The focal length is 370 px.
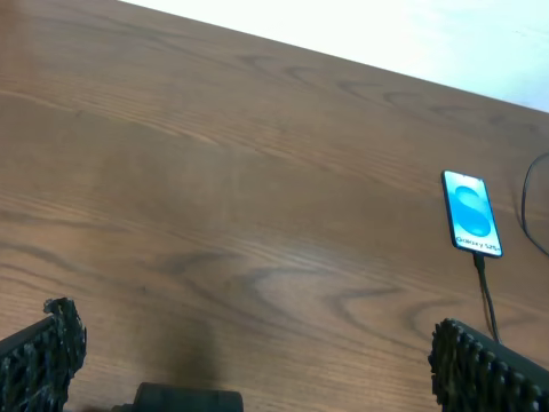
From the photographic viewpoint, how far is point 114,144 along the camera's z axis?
527 millimetres

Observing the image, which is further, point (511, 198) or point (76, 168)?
point (511, 198)

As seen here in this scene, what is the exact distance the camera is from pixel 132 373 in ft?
1.20

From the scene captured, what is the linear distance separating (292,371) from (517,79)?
787 mm

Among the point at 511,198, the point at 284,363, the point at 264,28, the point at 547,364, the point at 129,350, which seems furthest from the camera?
the point at 264,28

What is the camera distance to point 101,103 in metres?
0.57

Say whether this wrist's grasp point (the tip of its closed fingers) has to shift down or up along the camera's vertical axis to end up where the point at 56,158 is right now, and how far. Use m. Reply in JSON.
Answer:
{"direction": "up", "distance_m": 0.099}

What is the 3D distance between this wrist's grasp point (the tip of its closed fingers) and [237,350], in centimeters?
33.1

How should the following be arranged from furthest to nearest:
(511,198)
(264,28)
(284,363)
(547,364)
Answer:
(264,28)
(511,198)
(547,364)
(284,363)

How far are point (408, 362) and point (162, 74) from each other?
0.58m

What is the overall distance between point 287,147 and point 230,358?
341mm

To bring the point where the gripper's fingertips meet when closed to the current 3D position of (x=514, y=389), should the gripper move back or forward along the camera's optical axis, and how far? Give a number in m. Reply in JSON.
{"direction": "back", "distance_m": 0.026}

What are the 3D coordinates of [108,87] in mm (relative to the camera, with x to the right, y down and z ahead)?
(-274, -195, 596)

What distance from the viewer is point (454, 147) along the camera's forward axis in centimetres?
70.8

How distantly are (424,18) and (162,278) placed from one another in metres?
0.69

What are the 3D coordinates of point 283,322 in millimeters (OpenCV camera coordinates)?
(9, 134, 430)

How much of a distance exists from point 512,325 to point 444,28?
564 millimetres

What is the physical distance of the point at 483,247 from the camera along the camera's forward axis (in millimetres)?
560

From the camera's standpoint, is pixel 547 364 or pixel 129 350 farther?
pixel 547 364

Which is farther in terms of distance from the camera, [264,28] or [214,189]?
[264,28]

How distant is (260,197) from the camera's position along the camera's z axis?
53.0cm

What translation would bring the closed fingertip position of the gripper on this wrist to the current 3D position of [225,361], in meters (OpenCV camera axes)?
(-0.047, 0.131, 0.296)

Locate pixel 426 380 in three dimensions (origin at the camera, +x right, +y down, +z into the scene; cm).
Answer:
(17.2, 19.8, 42.7)

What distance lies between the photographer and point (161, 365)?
37.5 centimetres

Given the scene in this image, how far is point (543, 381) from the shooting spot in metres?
0.07

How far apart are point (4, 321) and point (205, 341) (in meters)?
0.21

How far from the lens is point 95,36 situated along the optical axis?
669 millimetres
